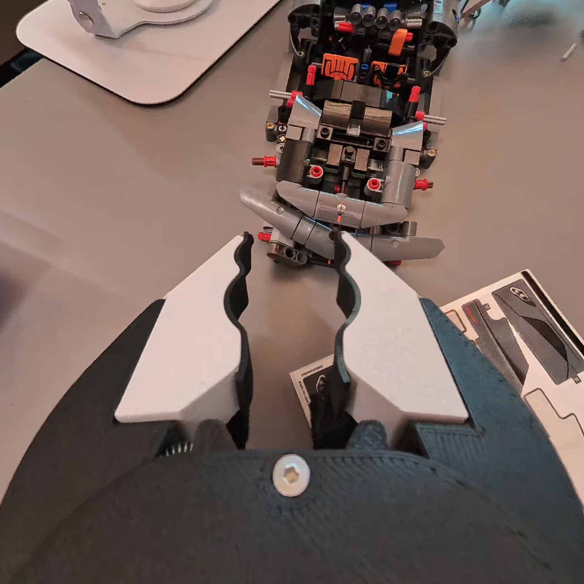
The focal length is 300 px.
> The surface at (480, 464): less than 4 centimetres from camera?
no
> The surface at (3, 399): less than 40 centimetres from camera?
yes
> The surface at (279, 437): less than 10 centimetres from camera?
no
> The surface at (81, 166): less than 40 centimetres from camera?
yes
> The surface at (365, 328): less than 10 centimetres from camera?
yes
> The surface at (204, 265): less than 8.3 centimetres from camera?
no
